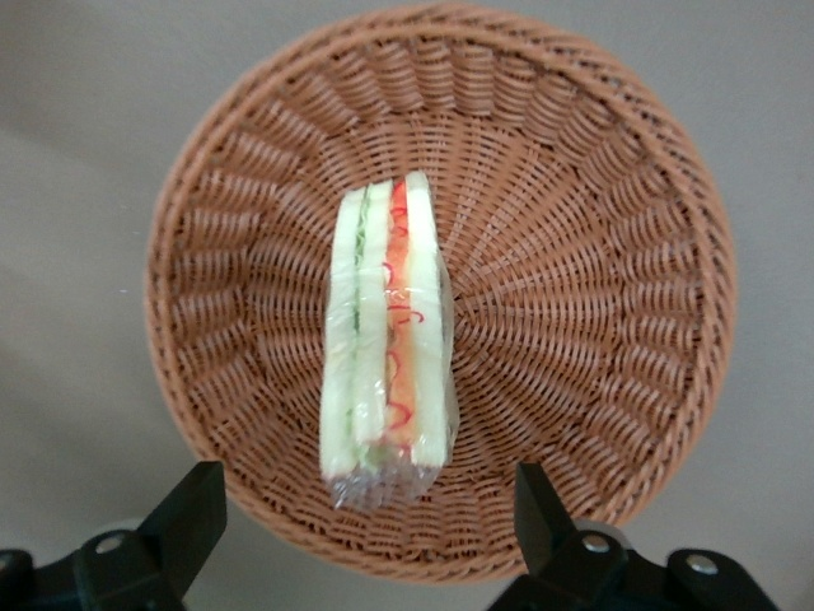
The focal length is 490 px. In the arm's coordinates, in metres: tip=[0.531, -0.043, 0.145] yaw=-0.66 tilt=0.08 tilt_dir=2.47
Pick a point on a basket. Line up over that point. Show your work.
Basket: pixel (583, 232)
Spot straight below the gripper: (381, 446)
Error right in the image ≈ 0.099 m
Error up in the image ≈ 0.077 m
Image right, in the arm's axes = (cos(yaw), sin(yaw)) = (cos(-0.66), sin(-0.66)) = (0.790, -0.613)
Image up, in the arm's axes = (-sin(yaw), cos(yaw)) = (0.613, 0.790)
Move = error right * image right + error up * image up = 0.099 * (0.790, -0.613) + 0.077 * (0.613, 0.790) = (0.125, 0.000) m
Target = tip + move = (0.531, -0.043) + (0.125, 0.000) = (0.656, -0.043) m
Distance to move = sqrt(0.125^2 + 0.000^2) = 0.125 m
Lined up already (within 0.02 m)? 0.125 >= 0.02, so no
